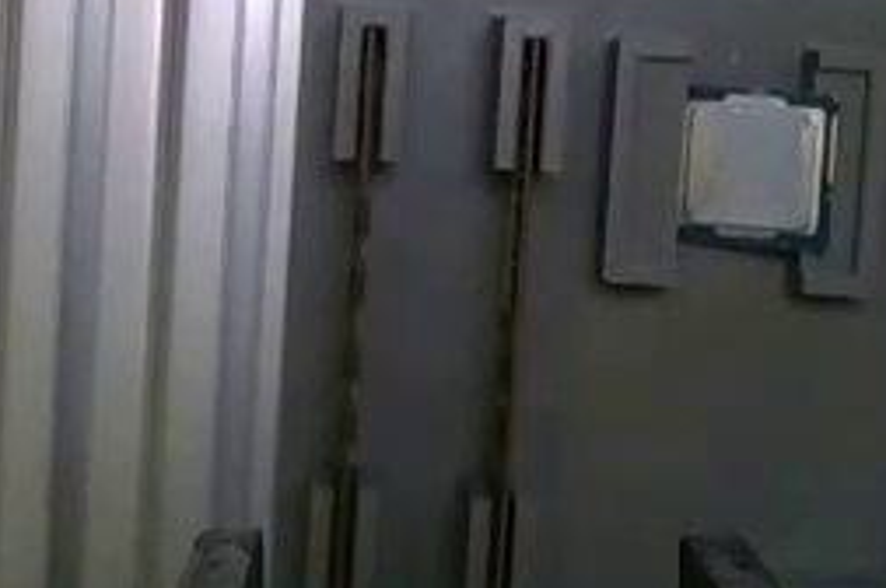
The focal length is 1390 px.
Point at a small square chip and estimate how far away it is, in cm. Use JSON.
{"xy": [765, 166], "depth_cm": 32.2}
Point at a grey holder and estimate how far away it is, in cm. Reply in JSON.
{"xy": [600, 446], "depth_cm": 33.1}
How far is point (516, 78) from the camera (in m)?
0.31
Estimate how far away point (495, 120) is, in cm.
31.8
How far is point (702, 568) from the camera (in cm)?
13.3
